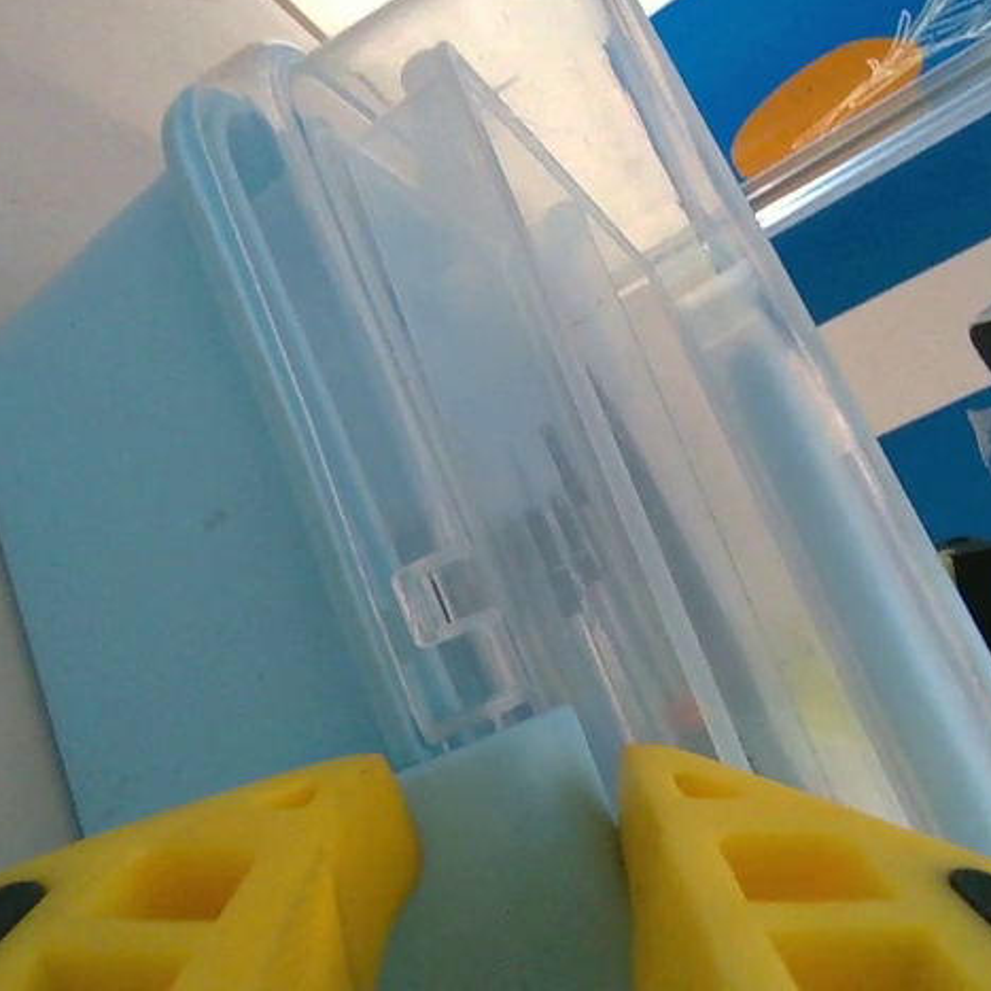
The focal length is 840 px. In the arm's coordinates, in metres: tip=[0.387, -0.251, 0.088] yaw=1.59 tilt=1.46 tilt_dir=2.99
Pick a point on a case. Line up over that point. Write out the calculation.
Case: pixel (508, 843)
Where the gripper would land: (490, 791)
Offset right in the image ≈ 0.001 m
Offset up in the image ≈ -0.007 m
Image right, in the arm's axes = (cos(yaw), sin(yaw)) = (cos(1.59), sin(1.59)) = (-0.019, 1.000)
Image up, in the arm's axes = (-sin(yaw), cos(yaw)) = (-1.000, -0.019)
Move = offset right × image right + offset up × image up = 0.001 × (-0.019, 1.000) + (-0.007) × (-1.000, -0.019) = (0.007, 0.001) m
Target = tip + move = (0.387, -0.251) + (0.007, 0.001) = (0.394, -0.250) m
Distance to move = √(0.007² + 0.001²) = 0.007 m
Lined up already (within 0.02 m)? 0.007 < 0.02, so yes
